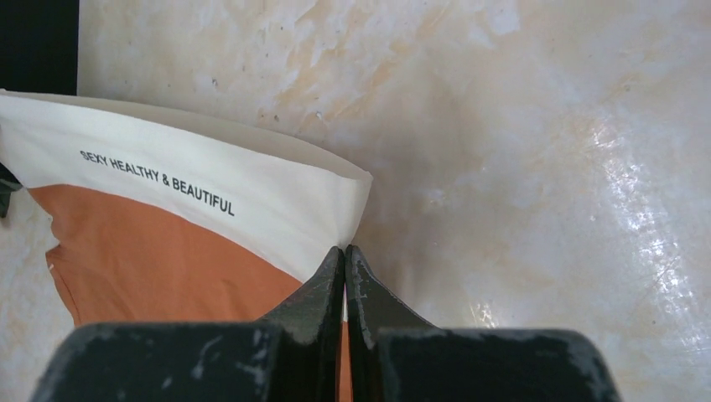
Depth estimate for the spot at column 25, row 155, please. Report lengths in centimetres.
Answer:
25.1 cm
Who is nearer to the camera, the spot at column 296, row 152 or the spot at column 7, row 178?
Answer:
the spot at column 296, row 152
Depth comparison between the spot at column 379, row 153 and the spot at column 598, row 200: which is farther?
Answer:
the spot at column 379, row 153
